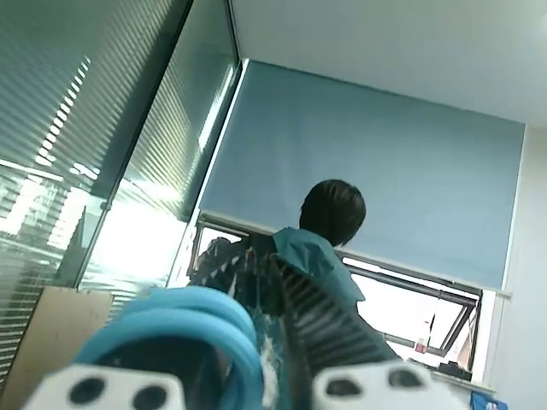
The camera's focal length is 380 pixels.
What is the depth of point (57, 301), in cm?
117.6
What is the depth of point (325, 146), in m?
2.186
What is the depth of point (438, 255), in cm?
207.5
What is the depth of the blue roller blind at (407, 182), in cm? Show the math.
Real size ≈ 165.2 cm
Endpoints: (223, 140), (513, 207)
Size in pixels = sqrt((513 - 223)^2 + (207 - 140)^2) = 298 px
Distance = focal length * real size / size in pixels = 380 * 165.2 / 298 = 210.7 cm
